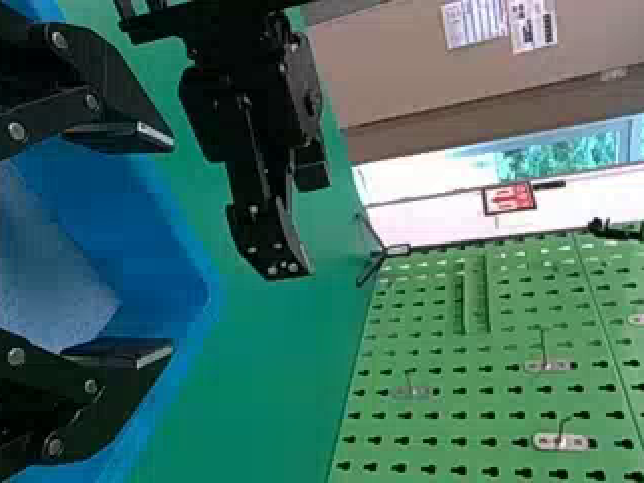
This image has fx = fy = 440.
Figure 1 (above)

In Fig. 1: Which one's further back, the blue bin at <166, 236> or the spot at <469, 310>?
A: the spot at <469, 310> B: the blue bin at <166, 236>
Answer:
A
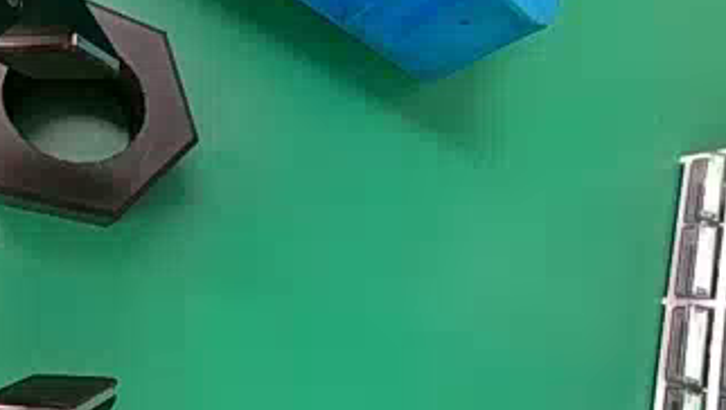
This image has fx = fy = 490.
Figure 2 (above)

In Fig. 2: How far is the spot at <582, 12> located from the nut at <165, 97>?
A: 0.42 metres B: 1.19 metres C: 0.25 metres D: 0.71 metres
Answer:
A
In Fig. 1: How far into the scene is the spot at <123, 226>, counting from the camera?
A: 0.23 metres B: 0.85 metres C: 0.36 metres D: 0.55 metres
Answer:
C
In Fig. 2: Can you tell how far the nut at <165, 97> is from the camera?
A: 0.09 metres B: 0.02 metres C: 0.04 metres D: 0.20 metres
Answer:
D
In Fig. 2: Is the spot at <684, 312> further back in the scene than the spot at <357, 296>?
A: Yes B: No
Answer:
A
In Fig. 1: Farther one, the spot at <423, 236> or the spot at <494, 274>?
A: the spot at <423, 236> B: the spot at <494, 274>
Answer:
A
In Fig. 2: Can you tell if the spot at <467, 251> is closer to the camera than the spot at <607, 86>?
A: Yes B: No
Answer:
A
